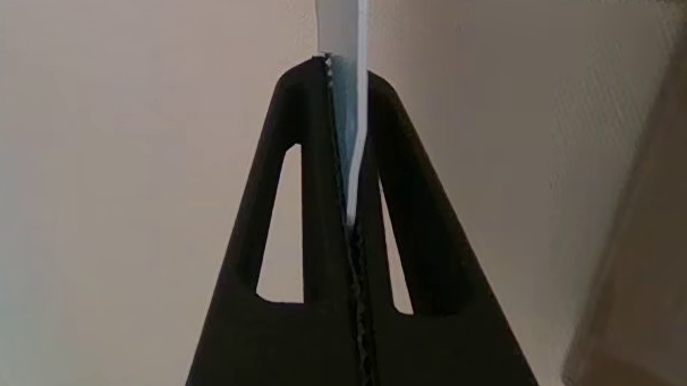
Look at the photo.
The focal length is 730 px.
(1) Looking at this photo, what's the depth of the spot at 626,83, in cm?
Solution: 15.9 cm
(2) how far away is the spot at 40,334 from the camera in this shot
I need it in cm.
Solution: 73.9 cm
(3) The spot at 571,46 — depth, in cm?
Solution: 16.3 cm
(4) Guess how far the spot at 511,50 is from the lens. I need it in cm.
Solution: 17.4 cm
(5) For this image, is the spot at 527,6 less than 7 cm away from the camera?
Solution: no
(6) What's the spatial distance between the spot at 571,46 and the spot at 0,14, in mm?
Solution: 323 mm
